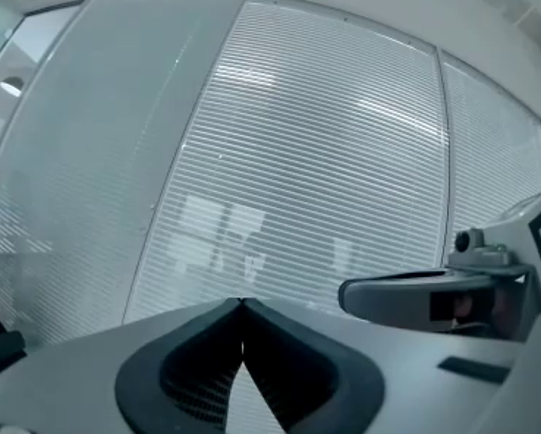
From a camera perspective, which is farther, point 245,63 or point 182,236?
point 245,63

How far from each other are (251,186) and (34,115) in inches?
49.39

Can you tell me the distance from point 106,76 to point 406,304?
1.293 m

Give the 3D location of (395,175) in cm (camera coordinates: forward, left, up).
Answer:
(82.2, -49.3, 15.3)

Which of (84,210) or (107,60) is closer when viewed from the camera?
(84,210)

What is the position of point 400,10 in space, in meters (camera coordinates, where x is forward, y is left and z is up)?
(0.823, -0.752, 1.056)

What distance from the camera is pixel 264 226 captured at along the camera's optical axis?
75.5 centimetres

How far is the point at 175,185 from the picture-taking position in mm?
739

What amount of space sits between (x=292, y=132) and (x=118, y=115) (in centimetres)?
74.7

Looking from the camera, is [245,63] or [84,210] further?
[245,63]

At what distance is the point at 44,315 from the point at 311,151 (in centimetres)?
132.3

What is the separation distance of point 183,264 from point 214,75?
0.774m

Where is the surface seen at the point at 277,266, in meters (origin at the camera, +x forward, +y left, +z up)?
(0.746, -0.026, -0.165)

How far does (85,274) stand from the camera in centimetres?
67.4

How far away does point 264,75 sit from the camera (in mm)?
815

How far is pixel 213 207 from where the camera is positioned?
2.445 ft

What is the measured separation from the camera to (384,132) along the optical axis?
0.838 meters

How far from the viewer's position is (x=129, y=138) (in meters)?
0.740

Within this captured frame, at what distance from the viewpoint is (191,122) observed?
2.520 ft

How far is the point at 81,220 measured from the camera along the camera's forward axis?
0.691m

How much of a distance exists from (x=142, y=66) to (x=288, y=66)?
0.676m
